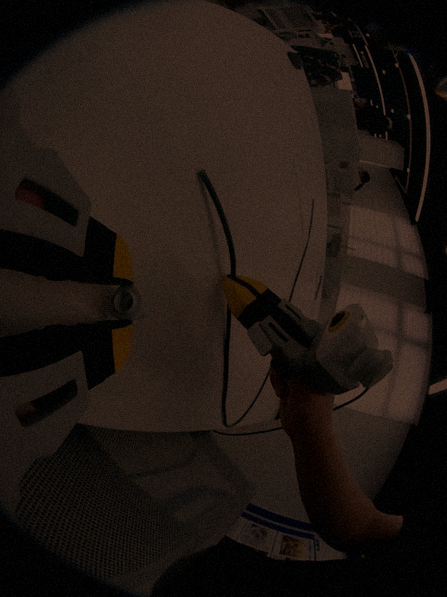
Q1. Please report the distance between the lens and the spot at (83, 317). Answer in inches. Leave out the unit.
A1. 4.4

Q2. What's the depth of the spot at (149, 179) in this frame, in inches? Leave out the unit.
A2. 4.8

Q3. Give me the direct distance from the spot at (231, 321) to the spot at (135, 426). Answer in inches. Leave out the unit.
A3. 7.7

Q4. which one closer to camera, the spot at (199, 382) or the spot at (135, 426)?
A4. spot at (135, 426)

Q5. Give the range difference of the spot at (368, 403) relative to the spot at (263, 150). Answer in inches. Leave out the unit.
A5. 57.8

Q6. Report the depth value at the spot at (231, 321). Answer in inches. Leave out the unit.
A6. 11.5

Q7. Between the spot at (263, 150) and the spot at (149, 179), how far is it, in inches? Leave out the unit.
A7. 8.7

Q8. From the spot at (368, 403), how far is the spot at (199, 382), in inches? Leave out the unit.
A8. 104.3

